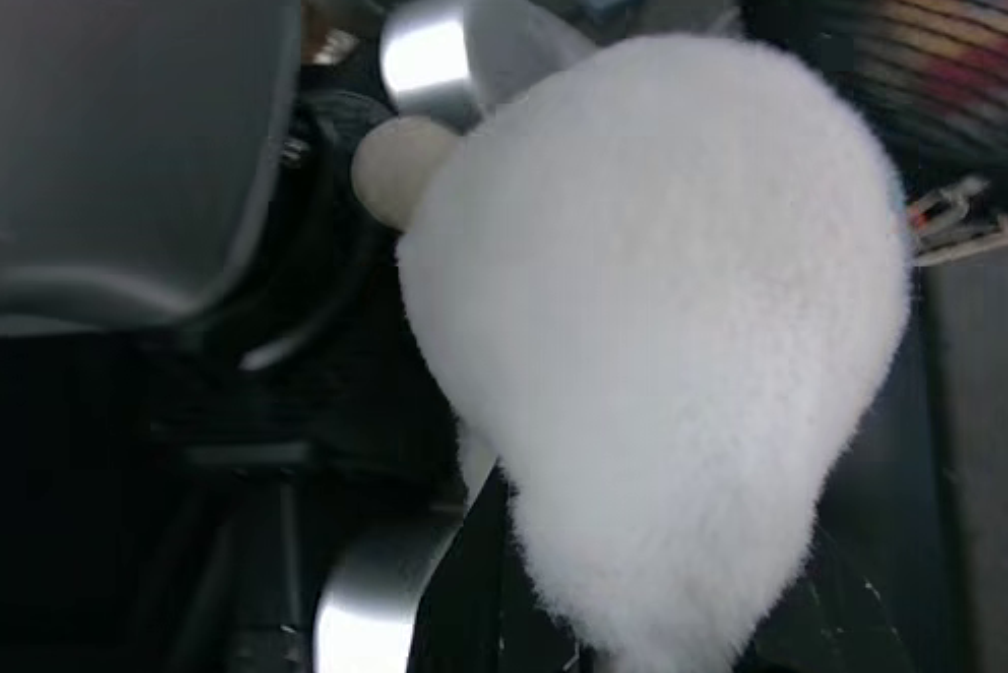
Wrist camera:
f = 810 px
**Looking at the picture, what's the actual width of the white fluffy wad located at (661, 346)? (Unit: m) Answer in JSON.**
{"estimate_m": 0.039}

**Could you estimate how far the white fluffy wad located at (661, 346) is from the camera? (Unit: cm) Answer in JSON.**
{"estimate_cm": 6.1}

